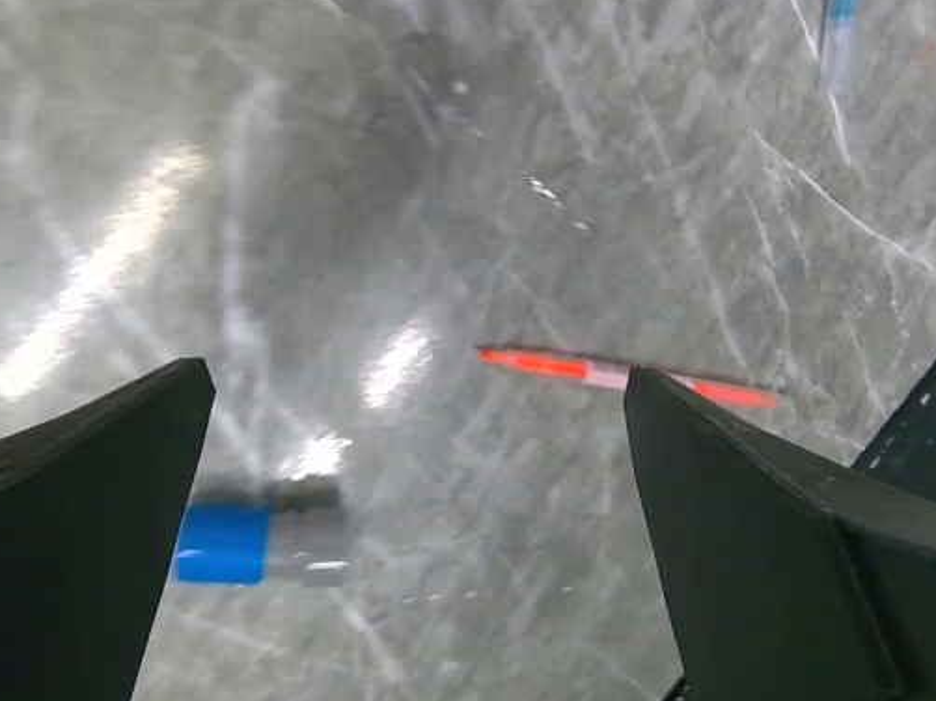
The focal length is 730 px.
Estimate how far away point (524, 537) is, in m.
0.312
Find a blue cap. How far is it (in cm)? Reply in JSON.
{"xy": [220, 539], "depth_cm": 25.7}
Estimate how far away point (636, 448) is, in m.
0.141
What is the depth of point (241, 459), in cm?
27.9
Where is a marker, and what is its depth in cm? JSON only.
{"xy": [586, 371], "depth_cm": 29.6}
